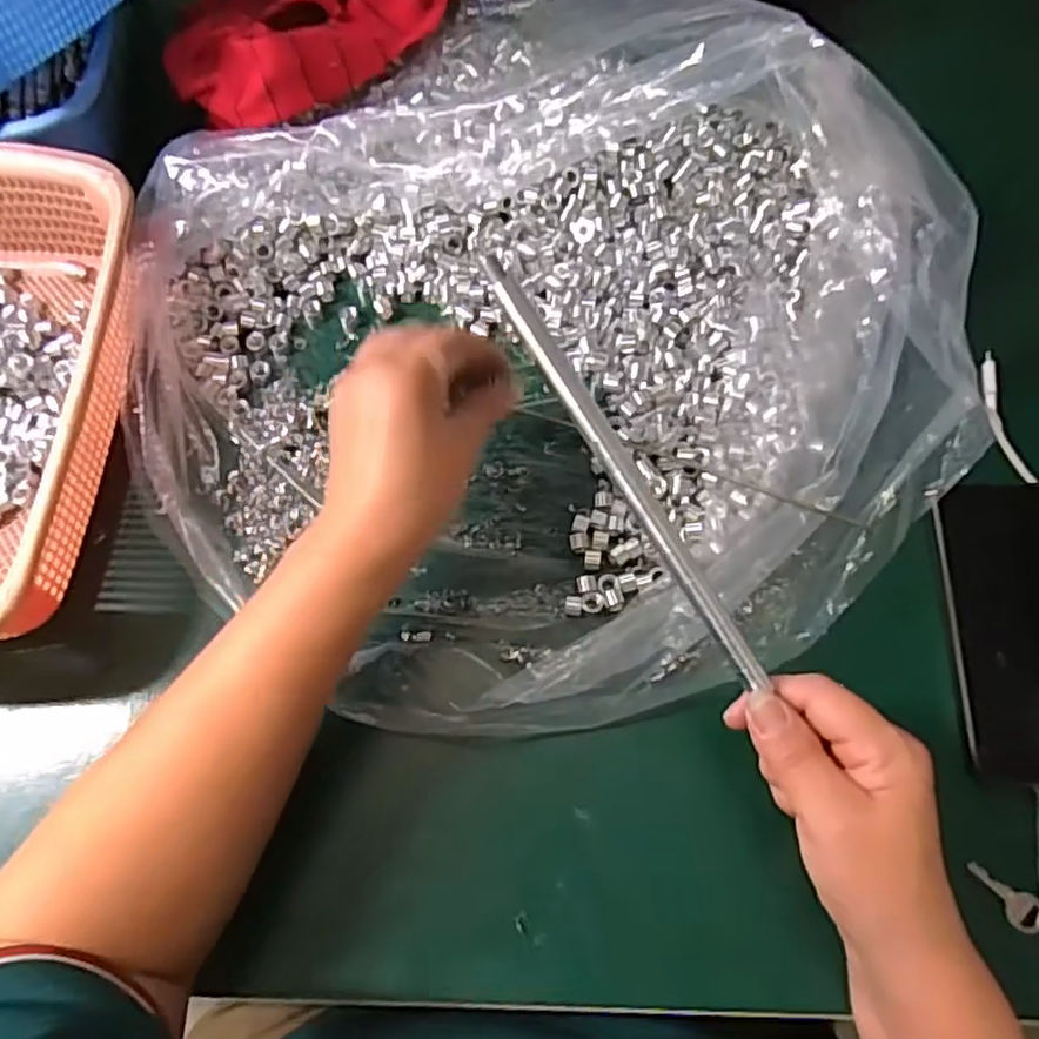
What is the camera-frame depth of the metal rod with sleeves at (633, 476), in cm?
31.3
